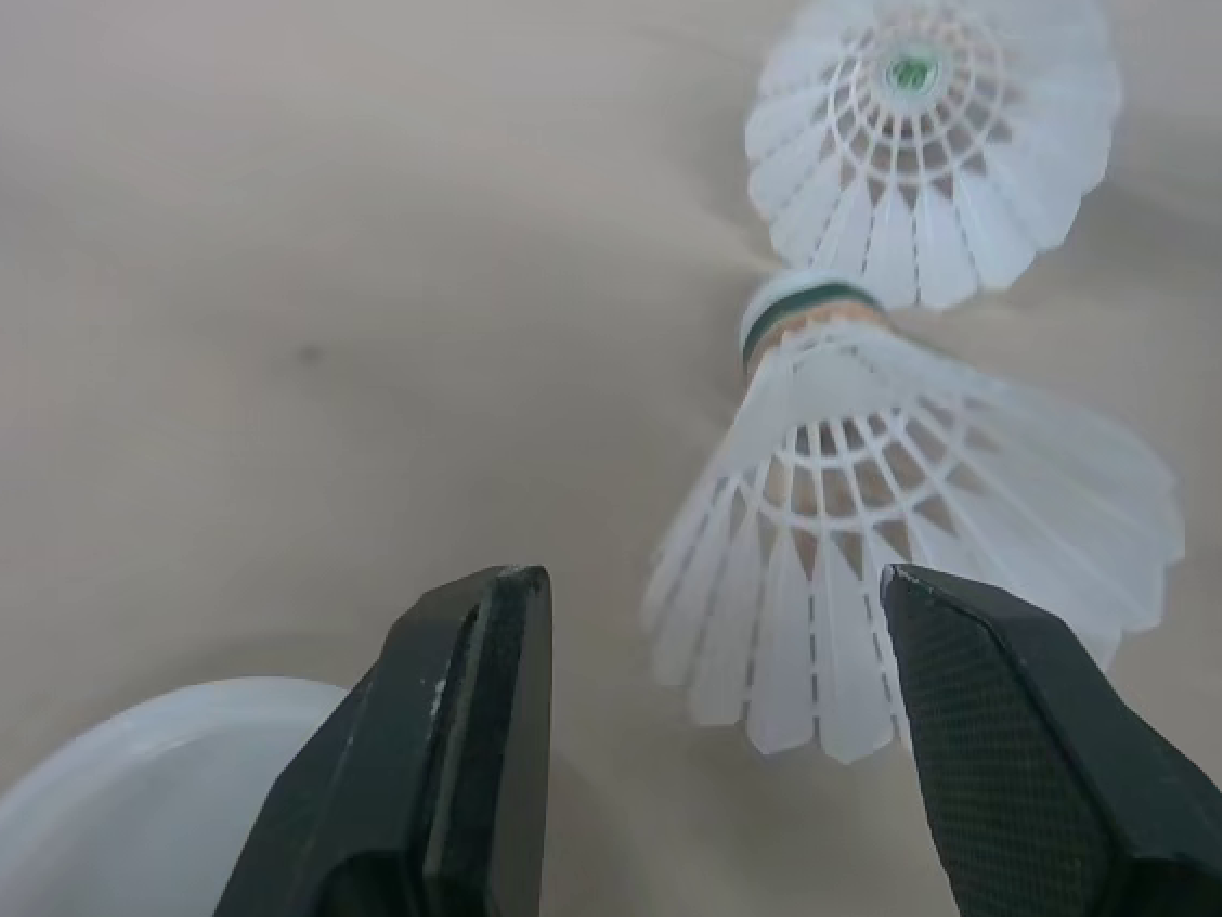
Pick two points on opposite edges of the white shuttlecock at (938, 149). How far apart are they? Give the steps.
True size ~ 6.9 cm
Edges: (746, 149), (1108, 149)
Size in the image = 1108 - 746 = 362 px
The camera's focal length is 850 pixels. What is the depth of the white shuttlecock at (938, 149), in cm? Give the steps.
Distance from the camera = focal length * true size / size in the image = 850 * 6.9 / 362 = 16.2 cm
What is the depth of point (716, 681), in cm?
11.9
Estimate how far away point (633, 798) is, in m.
0.10
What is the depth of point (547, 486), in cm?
13.6
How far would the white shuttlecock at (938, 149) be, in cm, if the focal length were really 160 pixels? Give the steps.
Distance from the camera = focal length * true size / size in the image = 160 * 6.9 / 362 = 3.0 cm
